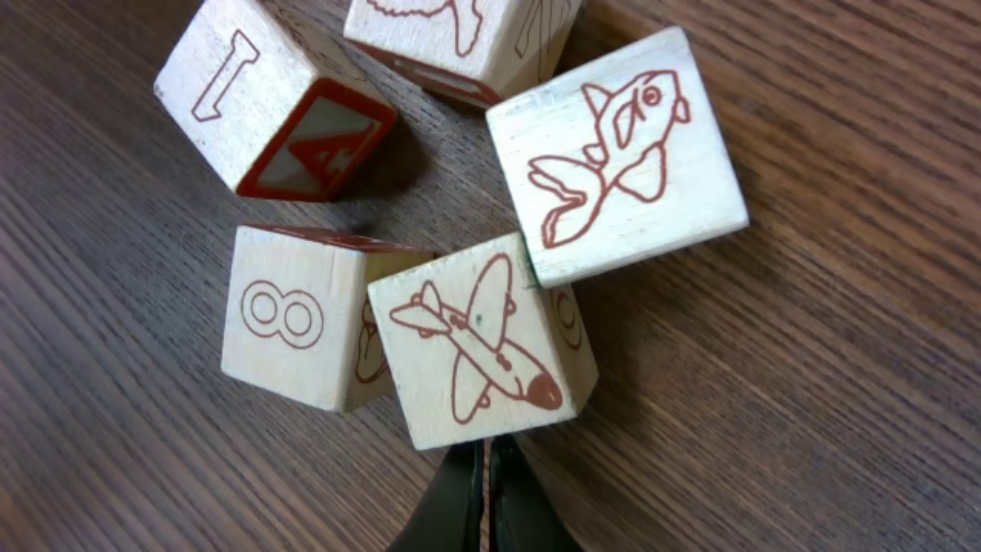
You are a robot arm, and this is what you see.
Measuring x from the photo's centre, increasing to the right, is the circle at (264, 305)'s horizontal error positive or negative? negative
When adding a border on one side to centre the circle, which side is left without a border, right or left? right
